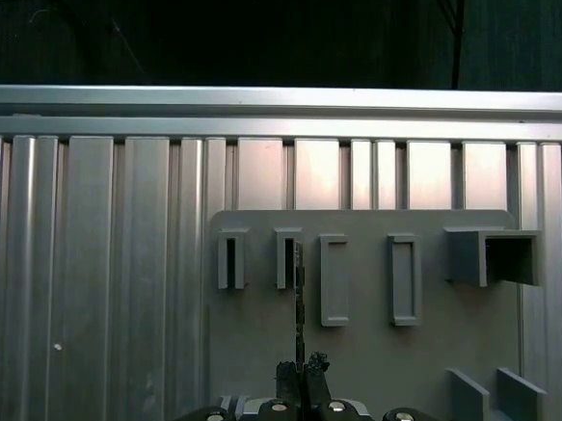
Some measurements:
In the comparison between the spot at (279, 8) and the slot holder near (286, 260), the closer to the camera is the slot holder near (286, 260).
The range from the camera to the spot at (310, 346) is 0.255 m.
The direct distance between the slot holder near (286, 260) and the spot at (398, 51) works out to 1.077 m.
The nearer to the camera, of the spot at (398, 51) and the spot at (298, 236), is the spot at (298, 236).
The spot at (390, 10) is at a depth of 1.144 m.
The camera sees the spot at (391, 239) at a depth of 0.254 m.
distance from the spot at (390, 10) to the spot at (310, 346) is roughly 1.165 m
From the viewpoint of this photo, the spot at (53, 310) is 0.256 m away.
